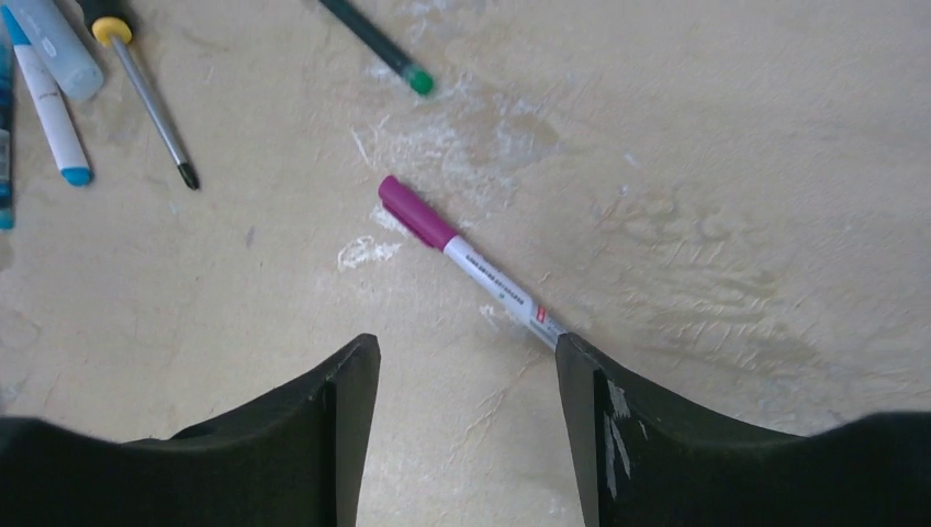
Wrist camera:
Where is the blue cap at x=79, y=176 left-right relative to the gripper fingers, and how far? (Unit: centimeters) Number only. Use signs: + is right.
-21.8
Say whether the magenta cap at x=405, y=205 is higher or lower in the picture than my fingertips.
higher
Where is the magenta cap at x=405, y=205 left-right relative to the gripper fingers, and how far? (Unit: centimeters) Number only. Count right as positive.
-2.8
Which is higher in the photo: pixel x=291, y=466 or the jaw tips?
the jaw tips
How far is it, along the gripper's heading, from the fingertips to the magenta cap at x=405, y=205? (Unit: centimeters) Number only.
8.1
